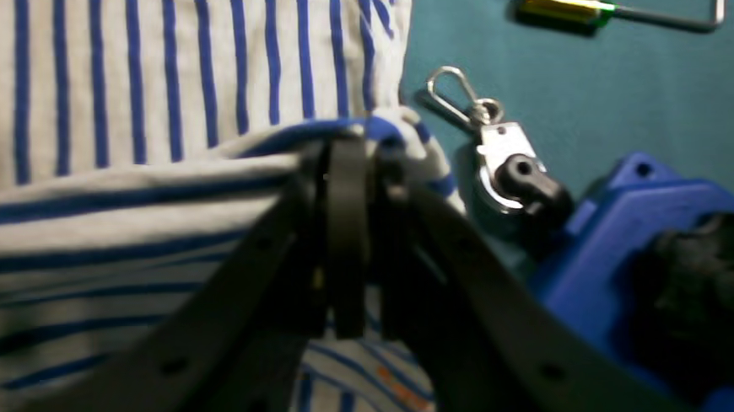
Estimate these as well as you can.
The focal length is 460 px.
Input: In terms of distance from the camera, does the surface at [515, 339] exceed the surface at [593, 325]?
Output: no
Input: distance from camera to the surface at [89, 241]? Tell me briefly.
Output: Approximately 14.2 cm.
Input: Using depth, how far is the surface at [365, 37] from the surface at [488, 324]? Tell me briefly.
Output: Close to 20.7 cm.
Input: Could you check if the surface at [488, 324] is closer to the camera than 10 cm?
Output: yes
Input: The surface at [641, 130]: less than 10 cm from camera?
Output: no
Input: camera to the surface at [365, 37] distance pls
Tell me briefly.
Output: Roughly 24.1 cm.
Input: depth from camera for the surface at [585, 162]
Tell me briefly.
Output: Somewhere near 24.2 cm.
